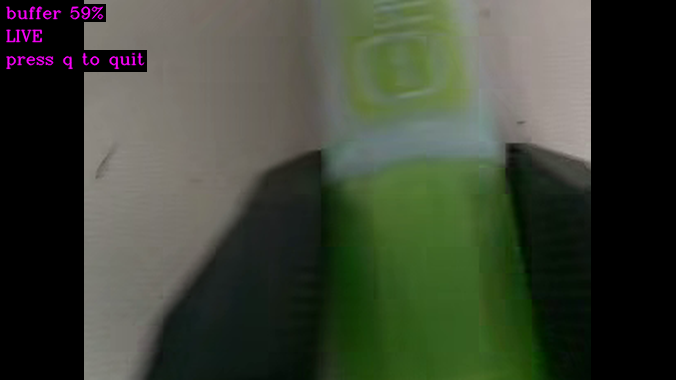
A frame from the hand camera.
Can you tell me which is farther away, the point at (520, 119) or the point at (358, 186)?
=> the point at (520, 119)
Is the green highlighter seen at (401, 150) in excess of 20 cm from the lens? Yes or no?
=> no
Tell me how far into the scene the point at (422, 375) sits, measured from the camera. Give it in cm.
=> 8.0 cm
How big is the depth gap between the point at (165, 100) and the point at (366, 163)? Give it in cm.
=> 2.4 cm
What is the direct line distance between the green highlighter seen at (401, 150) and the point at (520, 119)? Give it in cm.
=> 3.1 cm
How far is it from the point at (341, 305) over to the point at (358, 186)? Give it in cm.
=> 1.5 cm
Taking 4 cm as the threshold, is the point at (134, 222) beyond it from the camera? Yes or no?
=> yes
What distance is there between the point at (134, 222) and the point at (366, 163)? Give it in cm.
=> 4.1 cm
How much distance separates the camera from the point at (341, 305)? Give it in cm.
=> 8.5 cm
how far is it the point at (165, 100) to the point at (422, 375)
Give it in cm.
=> 6.2 cm
